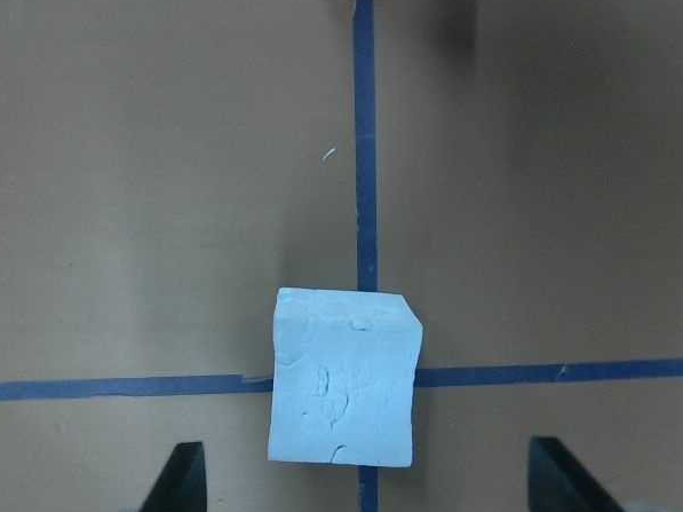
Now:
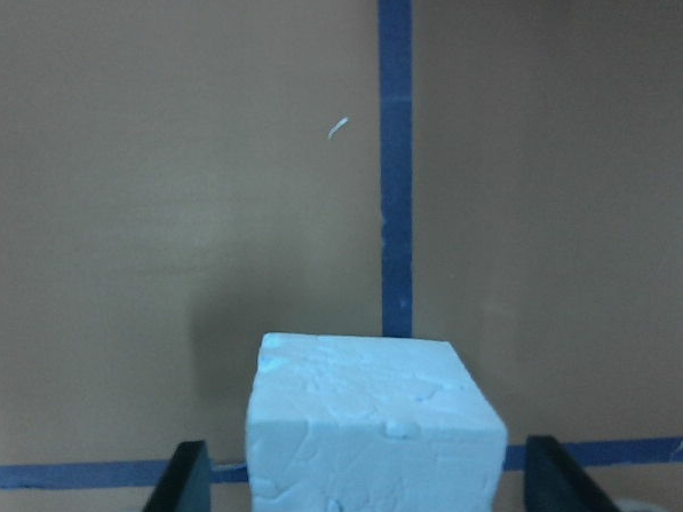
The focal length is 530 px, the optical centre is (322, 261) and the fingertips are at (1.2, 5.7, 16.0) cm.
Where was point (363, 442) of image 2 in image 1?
[340, 332]
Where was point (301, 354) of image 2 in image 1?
[304, 296]
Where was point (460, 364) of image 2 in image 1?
[405, 304]
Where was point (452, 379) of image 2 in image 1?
[397, 309]
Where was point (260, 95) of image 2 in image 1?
[280, 133]
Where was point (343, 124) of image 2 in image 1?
[332, 151]
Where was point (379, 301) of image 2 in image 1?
[355, 268]
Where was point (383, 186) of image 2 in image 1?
[358, 191]
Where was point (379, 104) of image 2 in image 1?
[355, 139]
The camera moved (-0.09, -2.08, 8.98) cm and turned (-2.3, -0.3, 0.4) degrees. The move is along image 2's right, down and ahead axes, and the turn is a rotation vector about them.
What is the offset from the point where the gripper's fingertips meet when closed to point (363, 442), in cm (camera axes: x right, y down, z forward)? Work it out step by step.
In image 1: (340, 332)
Lens distortion: small
Corrected for the turn = (340, 332) rotated by (2.3, 0.3, -0.4) degrees = (343, 310)
Parallax in y = 310 - 442 = -132 px
Pixels from centre = 310 - 261 = 49 px
Depth = (focal length * move down - pixels from centre * move ahead) / parallax = (530 * (-2.08) - 49 * 8.98) / (-132) = (-1102.4 - 440.02) / (-132) = -1542.42 / (-132) = 11.7 cm
Right of the camera = (x - centre x) * depth / focal length = (363 - 322) * 11.7 / 530 = 0.9 cm
Down from the camera = (y - centre y) * depth / focal length = (442 - 261) * 11.7 / 530 = 4.0 cm
Offset = (right, down, depth) - fingertips = (0.9, 4.0, 11.7) - (1.2, 5.7, 16.0) = (-0.3, -1.7, -4.3) cm
Between the fingers? no
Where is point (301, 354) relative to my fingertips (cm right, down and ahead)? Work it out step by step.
In image 1: (304, 296)
Lens distortion: small
Corrected for the turn = (304, 296) rotated by (2.3, 0.3, -0.4) degrees = (307, 275)
Parallax in y = 275 - 354 = -79 px
Pixels from centre = 275 - 261 = 14 px
Depth = (focal length * move down - pixels from centre * move ahead) / parallax = (530 * (-2.08) - 14 * 8.98) / (-79) = (-1102.4 - 125.72) / (-79) = -1228.12 / (-79) = 15.5 cm
Right of the camera = (x - centre x) * depth / focal length = (301 - 322) * 15.5 / 530 = -0.6 cm
Down from the camera = (y - centre y) * depth / focal length = (354 - 261) * 15.5 / 530 = 2.7 cm
Offset = (right, down, depth) - fingertips = (-0.6, 2.7, 15.5) - (1.2, 5.7, 16.0) = (-1.8, -3.0, -0.5) cm
Between the fingers? no
